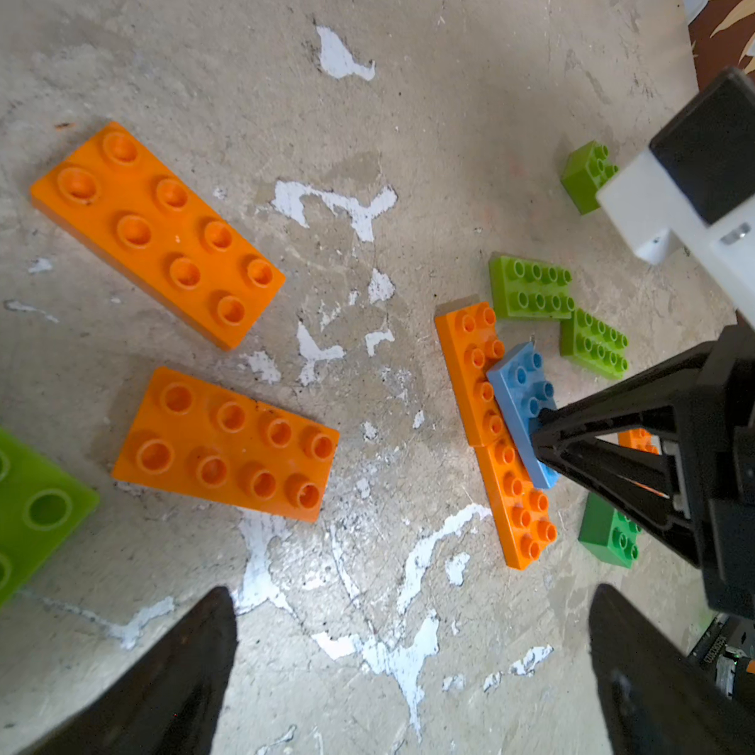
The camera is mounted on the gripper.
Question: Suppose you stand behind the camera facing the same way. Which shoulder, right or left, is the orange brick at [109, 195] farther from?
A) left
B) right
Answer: B

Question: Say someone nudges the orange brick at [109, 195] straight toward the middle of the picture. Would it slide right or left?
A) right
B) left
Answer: A

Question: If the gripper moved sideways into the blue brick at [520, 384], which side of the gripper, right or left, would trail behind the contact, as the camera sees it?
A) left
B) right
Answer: A

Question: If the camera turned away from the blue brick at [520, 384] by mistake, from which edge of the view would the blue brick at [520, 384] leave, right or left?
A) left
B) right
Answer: B

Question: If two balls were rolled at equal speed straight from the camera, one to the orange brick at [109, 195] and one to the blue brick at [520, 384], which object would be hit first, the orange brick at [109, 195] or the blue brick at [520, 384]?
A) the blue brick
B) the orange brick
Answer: B

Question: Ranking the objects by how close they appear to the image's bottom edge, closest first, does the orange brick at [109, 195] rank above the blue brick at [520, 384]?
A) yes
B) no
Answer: B

